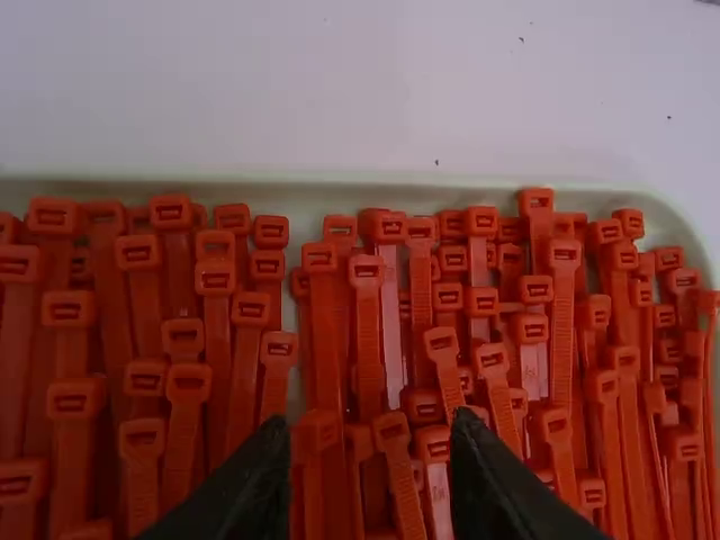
Q1. Does the camera see the spot at (594,116) from a shorter distance than the spot at (484,452)? Return a boolean.
A1. False

Q2. The spot at (422,25) is it farther from camera than the spot at (422,339)? Return a boolean.
A2. True

Q3. quick q: the spot at (687,165) under 250 millimeters from the cam? Return a boolean.
A3. True

Q4. At what distance from the camera does the spot at (204,416) appear (mm)? Reply in plain English.
A4. The camera sees the spot at (204,416) at a depth of 104 millimeters.

Q5. Need depth of the spot at (558,362) from the camera. Use mm. Reply in plain English.
A5. The range from the camera to the spot at (558,362) is 126 millimeters.

Q6. Could you work out the distance between the spot at (687,165) and the spot at (484,452) (mm)? Reply in plain English.
A6. The direct distance between the spot at (687,165) and the spot at (484,452) works out to 168 millimeters.

